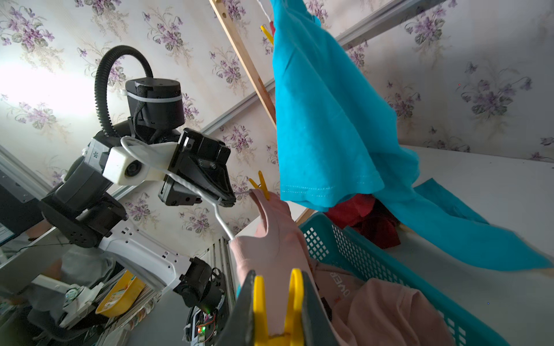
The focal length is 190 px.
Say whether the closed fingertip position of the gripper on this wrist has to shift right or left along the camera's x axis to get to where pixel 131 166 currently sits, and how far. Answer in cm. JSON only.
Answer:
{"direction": "left", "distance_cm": 15.0}

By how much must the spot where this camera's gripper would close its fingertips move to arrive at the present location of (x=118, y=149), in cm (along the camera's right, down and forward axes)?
(-15.3, -7.0, 8.9)

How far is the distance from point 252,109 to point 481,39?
0.662 metres

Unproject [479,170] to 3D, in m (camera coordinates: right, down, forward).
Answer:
(0.466, -0.002, 0.450)

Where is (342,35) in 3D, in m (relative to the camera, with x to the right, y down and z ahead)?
(0.205, -0.415, 0.630)

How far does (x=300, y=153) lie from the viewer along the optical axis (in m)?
0.178

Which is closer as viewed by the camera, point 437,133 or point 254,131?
point 437,133

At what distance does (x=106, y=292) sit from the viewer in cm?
103.0

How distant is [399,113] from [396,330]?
60.5 centimetres

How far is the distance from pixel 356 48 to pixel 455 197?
507 millimetres

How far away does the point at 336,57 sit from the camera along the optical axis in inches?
7.86

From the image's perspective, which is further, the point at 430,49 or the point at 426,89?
the point at 426,89

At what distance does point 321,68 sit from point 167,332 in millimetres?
773

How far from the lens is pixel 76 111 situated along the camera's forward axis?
1.998ft

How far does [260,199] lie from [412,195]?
9.22 inches

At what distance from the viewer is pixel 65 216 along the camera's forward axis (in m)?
0.367

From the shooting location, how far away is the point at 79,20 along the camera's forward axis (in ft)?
1.870

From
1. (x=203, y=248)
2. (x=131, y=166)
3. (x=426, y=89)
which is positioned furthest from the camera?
(x=203, y=248)

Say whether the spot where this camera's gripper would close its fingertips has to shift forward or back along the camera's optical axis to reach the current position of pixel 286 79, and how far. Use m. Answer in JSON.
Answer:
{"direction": "forward", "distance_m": 0.064}

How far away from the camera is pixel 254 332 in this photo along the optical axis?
0.061 metres

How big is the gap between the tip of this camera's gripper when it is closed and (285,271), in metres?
0.095

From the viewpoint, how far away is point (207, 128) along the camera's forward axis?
0.720m

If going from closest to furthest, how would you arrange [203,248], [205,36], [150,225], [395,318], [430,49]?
[395,318], [430,49], [205,36], [150,225], [203,248]

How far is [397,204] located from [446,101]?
1.331 feet

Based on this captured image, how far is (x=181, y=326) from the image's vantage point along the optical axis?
0.574 m

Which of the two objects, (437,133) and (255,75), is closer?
(255,75)

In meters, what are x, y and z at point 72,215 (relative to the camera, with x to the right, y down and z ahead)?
(-0.405, 0.079, 0.380)
